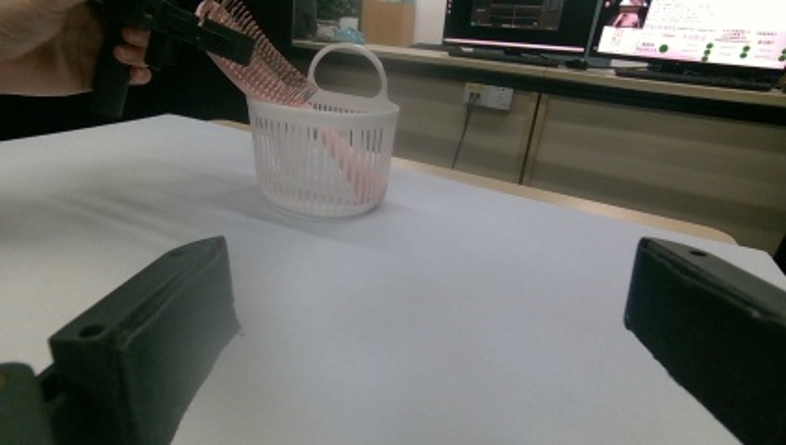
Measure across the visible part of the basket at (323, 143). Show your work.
True size ≈ 12.3 cm
Opposite edges: (254, 140), (396, 123)
Size in pixels = √((396 − 254)² + (140 − 123)²) = 143 px
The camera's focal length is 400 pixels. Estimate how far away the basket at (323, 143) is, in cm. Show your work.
Depth = focal length × true size / size in pixels = 400 × 12.3 / 143 = 34.4 cm
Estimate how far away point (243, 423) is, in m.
0.175
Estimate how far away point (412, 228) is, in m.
0.351
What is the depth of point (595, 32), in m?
1.503
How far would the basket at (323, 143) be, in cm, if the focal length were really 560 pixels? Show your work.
Depth = focal length × true size / size in pixels = 560 × 12.3 / 143 = 48.2 cm
